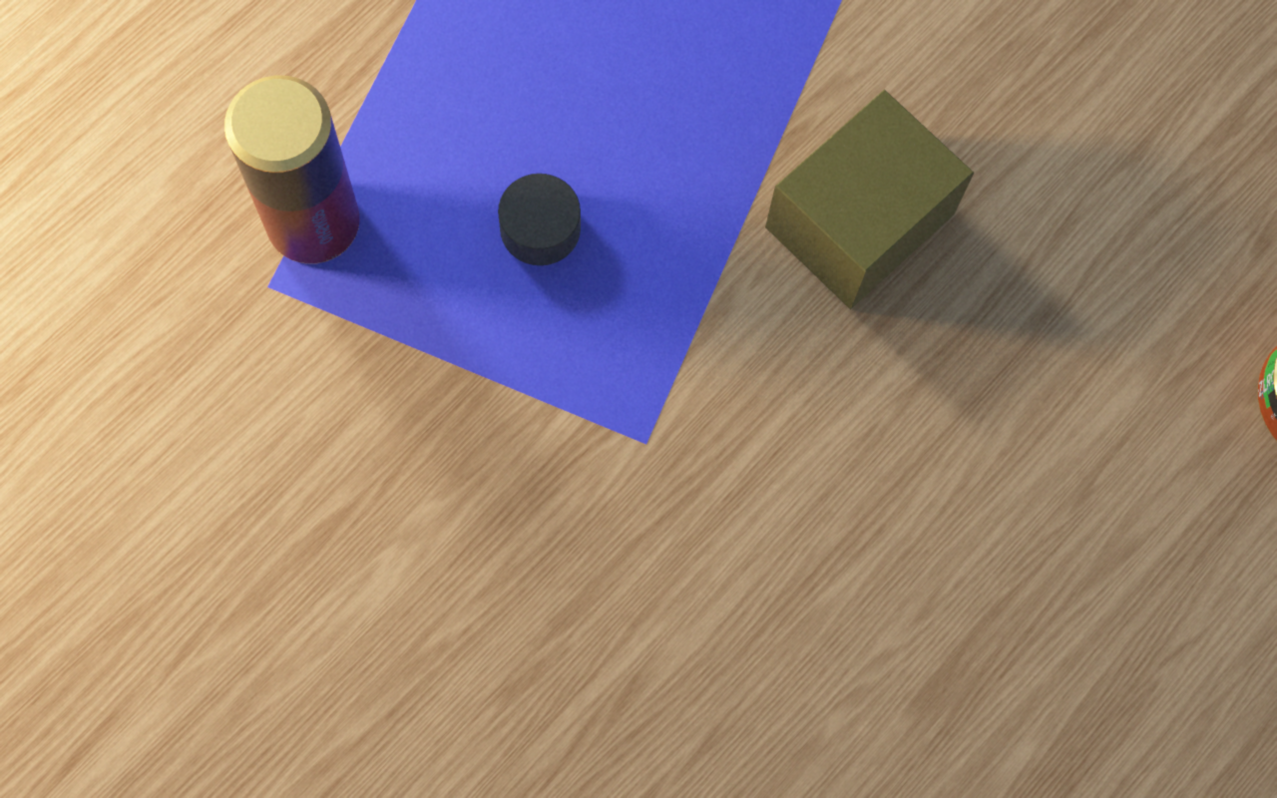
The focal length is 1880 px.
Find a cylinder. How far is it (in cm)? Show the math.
Position in the image: (539, 218)
Opposite edges: (539, 174), (539, 264)
Apparent span = 264 − 174 = 90 px
Real span ≈ 5.1 cm
Distance = focal length × real span ÷ apparent span = 1880 × 5.1 ÷ 90 = 106.5 cm
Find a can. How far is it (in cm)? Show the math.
Position in the image: (293, 168)
Opposite edges: (247, 188), (342, 150)
Apparent span = √((342 − 247)² + (188 − 150)²) = 102 px
Real span ≈ 5.2 cm
Distance = focal length × real span ÷ apparent span = 1880 × 5.2 ÷ 102 = 95.8 cm
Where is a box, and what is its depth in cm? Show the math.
Position in the image: (867, 199)
Opposite edges: (799, 260), (934, 136)
Apparent span = √((934 − 799)² + (260 − 136)²) = 183 px
Real span ≈ 10.1 cm
Distance = focal length × real span ÷ apparent span = 1880 × 10.1 ÷ 183 = 103.8 cm
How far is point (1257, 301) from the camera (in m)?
1.066
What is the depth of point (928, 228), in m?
1.046
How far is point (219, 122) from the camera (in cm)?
108.1
